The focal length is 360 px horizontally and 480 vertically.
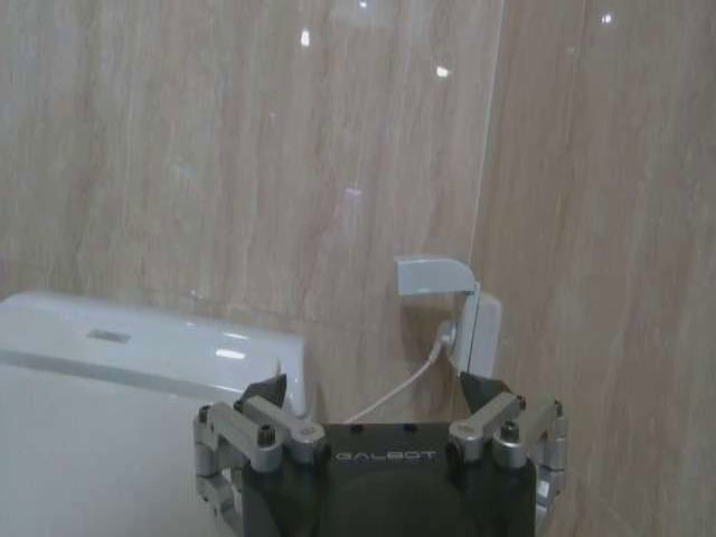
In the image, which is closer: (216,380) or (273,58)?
(216,380)

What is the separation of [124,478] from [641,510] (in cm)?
39.8

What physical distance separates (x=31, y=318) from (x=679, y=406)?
1.969 ft

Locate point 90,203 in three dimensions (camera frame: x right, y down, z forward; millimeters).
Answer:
(-447, -86, 595)

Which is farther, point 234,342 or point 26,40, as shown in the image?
point 26,40

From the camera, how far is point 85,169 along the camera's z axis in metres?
0.590

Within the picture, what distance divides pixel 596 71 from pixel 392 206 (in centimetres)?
31.8

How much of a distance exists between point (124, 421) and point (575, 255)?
455 mm

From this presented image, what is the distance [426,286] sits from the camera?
0.496 meters

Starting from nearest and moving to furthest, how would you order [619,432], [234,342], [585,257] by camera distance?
[619,432], [585,257], [234,342]

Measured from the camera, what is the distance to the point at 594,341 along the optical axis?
0.350 meters

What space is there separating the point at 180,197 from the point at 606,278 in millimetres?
607

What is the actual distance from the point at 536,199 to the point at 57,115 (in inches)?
29.11

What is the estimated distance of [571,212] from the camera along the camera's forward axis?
0.411 metres

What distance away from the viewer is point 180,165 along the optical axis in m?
0.602

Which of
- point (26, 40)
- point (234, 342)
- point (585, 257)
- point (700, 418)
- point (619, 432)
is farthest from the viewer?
point (26, 40)

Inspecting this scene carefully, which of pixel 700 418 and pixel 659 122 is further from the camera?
pixel 659 122

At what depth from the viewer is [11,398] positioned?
29.9 cm

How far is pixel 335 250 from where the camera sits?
2.043 feet

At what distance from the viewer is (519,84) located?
56.4cm

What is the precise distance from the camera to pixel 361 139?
620mm

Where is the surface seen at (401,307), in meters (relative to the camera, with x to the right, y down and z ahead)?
(0.071, 0.045, 0.630)

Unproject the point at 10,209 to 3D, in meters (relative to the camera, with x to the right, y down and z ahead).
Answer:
(-0.570, -0.077, 0.587)
